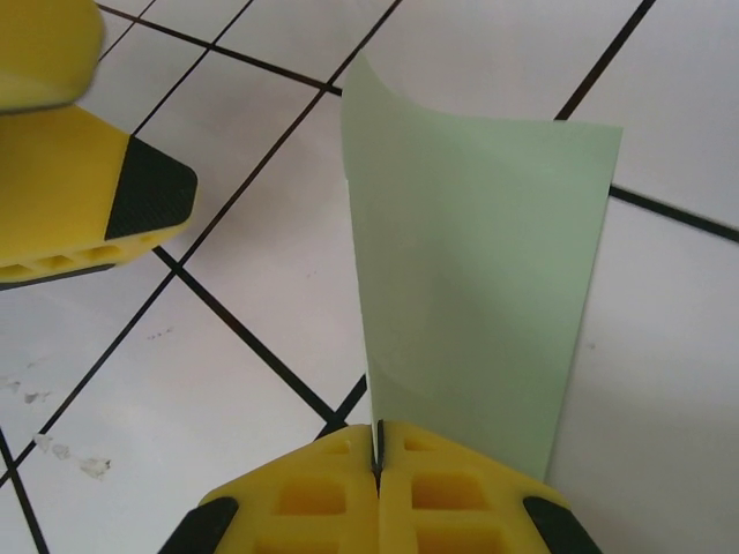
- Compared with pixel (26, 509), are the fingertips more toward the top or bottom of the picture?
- top
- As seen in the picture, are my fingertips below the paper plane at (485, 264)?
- yes
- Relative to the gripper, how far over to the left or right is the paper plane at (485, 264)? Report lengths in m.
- right 0.032 m
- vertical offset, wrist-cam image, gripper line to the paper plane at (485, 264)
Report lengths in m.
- up 0.018 m
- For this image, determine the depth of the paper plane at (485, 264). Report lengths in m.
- about 0.133 m
